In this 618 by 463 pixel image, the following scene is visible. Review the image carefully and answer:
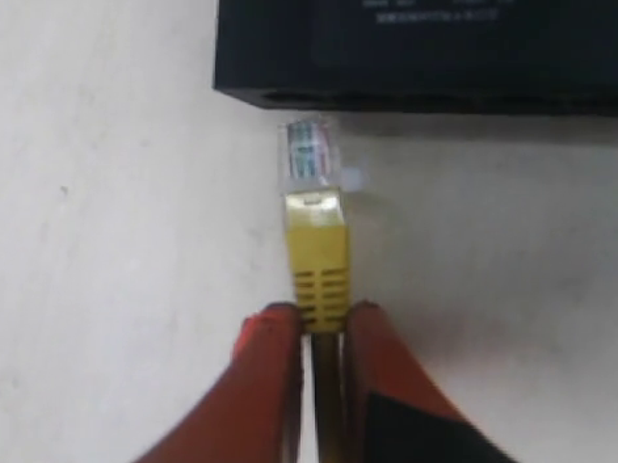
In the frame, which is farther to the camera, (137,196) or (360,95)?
(137,196)

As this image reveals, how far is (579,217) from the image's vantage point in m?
0.12

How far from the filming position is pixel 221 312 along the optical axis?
14.0 centimetres

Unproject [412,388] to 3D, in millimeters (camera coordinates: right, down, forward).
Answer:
(14, 21, 88)

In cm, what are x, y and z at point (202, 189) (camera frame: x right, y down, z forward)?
(-2.3, -0.9, 14.2)

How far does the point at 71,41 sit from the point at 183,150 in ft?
0.14

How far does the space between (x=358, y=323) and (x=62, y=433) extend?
0.277ft

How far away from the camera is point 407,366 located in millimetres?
94

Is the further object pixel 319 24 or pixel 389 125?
pixel 389 125

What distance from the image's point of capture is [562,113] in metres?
0.11

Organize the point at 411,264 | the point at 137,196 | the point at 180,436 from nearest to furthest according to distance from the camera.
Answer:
the point at 180,436 < the point at 411,264 < the point at 137,196

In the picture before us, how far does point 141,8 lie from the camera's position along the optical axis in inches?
5.79

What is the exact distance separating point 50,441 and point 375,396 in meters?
0.10

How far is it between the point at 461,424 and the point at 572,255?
0.05 m

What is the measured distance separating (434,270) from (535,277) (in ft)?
0.06

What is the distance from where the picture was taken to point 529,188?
0.393ft

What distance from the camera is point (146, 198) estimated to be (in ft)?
0.48

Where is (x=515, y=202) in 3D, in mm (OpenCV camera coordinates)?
(39, -5, 121)

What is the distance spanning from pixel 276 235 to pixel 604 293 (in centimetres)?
6.3

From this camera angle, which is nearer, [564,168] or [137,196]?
[564,168]

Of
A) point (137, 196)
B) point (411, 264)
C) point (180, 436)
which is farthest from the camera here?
point (137, 196)

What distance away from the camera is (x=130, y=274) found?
0.15m

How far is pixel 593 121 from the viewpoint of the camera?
0.12 meters
